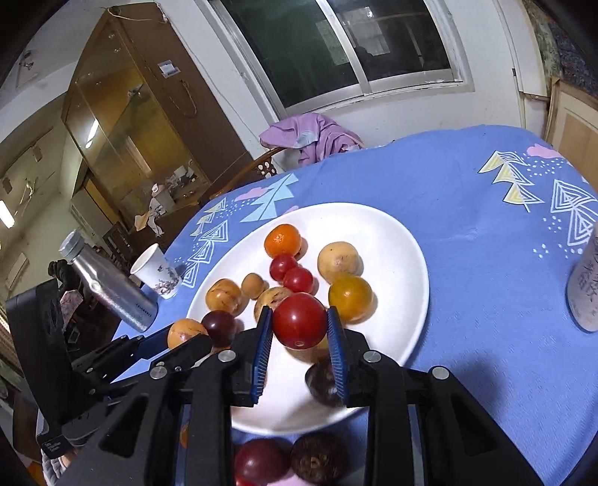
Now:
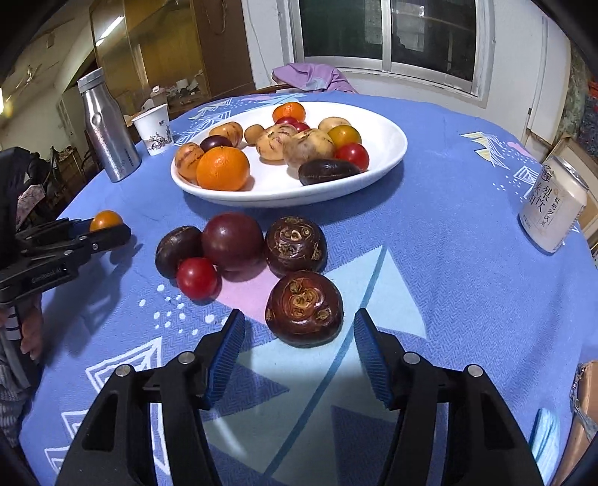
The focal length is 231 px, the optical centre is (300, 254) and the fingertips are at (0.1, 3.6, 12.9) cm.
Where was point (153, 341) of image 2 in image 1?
out of view
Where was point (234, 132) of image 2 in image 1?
[229, 299]
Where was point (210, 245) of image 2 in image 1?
[242, 473]
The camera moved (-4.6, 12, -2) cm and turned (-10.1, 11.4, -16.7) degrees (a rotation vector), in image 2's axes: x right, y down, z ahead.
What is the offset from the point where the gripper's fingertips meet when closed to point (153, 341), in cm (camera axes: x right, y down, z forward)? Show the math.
Same point in image 1: out of view, so can't triangulate
Depth ≈ 12.5 cm
Right of the camera ≈ -10.0 cm
Down from the camera ≈ 5.9 cm
From the fingertips = (right, down, depth) − fingertips = (-10.0, 5.9, 12.5) − (0.1, 3.6, 12.9) = (-10.1, 2.3, -0.4) cm
If I closed now, would that point be between the fingertips? no
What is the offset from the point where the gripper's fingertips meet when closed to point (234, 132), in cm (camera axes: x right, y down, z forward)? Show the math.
Same point in image 1: (229, 299)
Lens distortion: too large to triangulate
Depth ≈ 23.7 cm
Right of the camera ≈ -7.8 cm
Down from the camera ≈ -14.4 cm
From the fingertips = (right, down, depth) − fingertips = (-7.8, -14.4, 23.7) − (0.1, 3.6, 12.9) = (-7.9, -18.0, 10.8) cm
If I closed now, would that point be between the fingertips? no
